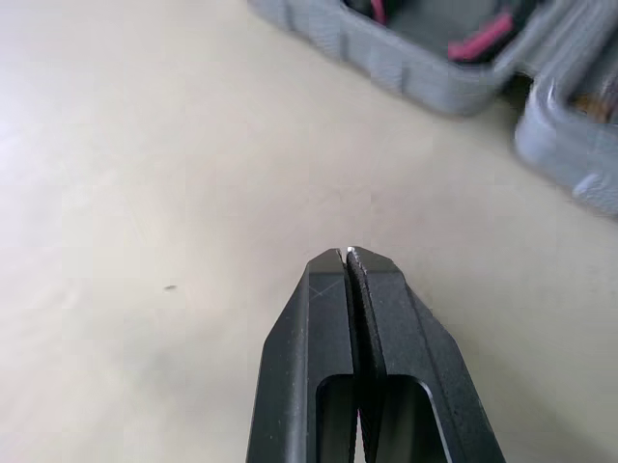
Operator: Tell me how far into the scene pixel (x=181, y=248) sits, measured from the camera. Tell me briefly.
Robot: It's roughly 0.12m from the lens.
Operator: Pixel (x=117, y=398) is how far from the camera? Tell me briefly.
Robot: Close to 0.10m.
Operator: depth from camera for pixel (x=286, y=145)
Tell me briefly.
Robot: The depth is 0.13m.
Operator: I'm trying to figure out if pixel (x=376, y=266) or pixel (x=367, y=105) is closer to the camera. Which? Tell me briefly.
Robot: It's pixel (x=376, y=266).
